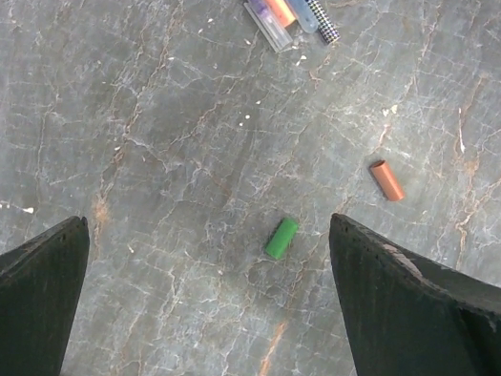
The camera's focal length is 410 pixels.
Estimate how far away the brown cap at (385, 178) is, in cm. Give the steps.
Physical span ~ 3.2 cm
Opposite edges: (376, 162), (398, 200)
Span in the image = sqrt((398 - 376)**2 + (200 - 162)**2) = 44 px
Depth = focal length * physical span / span in the image = 410 * 3.2 / 44 = 29.8 cm
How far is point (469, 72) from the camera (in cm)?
30.6
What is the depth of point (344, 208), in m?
0.316
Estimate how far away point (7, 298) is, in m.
0.090
